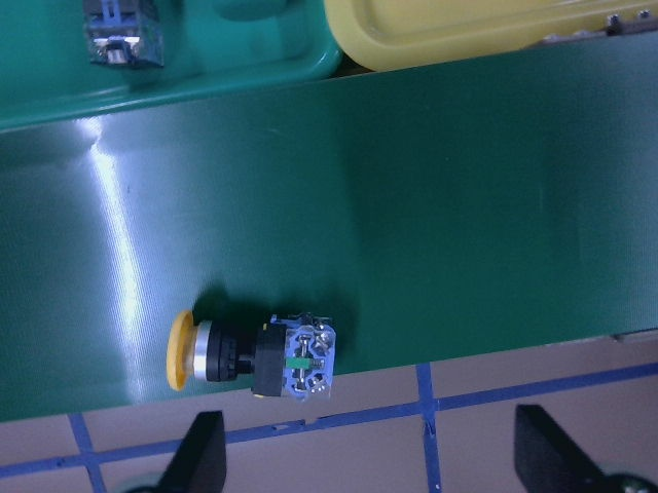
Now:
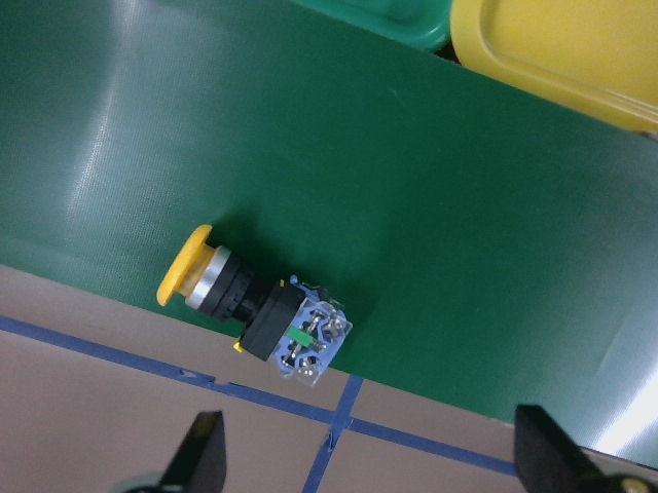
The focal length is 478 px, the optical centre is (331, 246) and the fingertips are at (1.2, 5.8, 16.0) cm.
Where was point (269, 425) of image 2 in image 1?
[370, 438]
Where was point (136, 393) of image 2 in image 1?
[246, 463]
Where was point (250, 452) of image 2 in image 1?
[365, 468]
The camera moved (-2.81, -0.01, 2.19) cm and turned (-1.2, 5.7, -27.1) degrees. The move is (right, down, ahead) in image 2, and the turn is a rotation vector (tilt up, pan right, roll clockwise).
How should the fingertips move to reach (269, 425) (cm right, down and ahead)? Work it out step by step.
Same point in image 1: (370, 438)
Lens distortion: small
With the camera's turn undone = (370, 438) rotated by (1.2, -5.7, 27.1) degrees = (235, 414)
Shift in x = 235 − 269 = -34 px
Pixels from centre = 235 − 331 = -96 px
Depth = (focal length × move right − pixels from centre × move ahead) / shift = (478 × (-2.81) − (-96) × 2.19) / (-34) = (-1343.18 − (-210.24)) / (-34) = -1132.94 / (-34) = 33.3 cm
Right of the camera = (x − centre x) × depth / focal length = (269 − 331) × 33.3 / 478 = -4.3 cm
Down from the camera = (y − centre y) × depth / focal length = (425 − 246) × 33.3 / 478 = 12.5 cm
Offset = (right, down, depth) − fingertips = (-4.3, 12.5, 33.3) − (1.2, 5.8, 16.0) = (-5.5, 6.7, 17.3) cm
Between the fingers? no
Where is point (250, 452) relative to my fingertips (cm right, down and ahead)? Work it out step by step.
Same point in image 1: (365, 468)
Lens distortion: small
With the camera's turn undone = (365, 468) rotated by (1.2, -5.7, 27.1) degrees = (217, 438)
Shift in x = 217 − 250 = -33 px
Pixels from centre = 217 − 331 = -114 px
Depth = (focal length × move right − pixels from centre × move ahead) / shift = (478 × (-2.81) − (-114) × 2.19) / (-33) = (-1343.18 − (-249.66)) / (-33) = -1093.52 / (-33) = 33.1 cm
Right of the camera = (x − centre x) × depth / focal length = (250 − 331) × 33.1 / 478 = -5.6 cm
Down from the camera = (y − centre y) × depth / focal length = (452 − 246) × 33.1 / 478 = 14.3 cm
Offset = (right, down, depth) − fingertips = (-5.6, 14.3, 33.1) − (1.2, 5.8, 16.0) = (-6.8, 8.5, 17.1) cm
Between the fingers? no
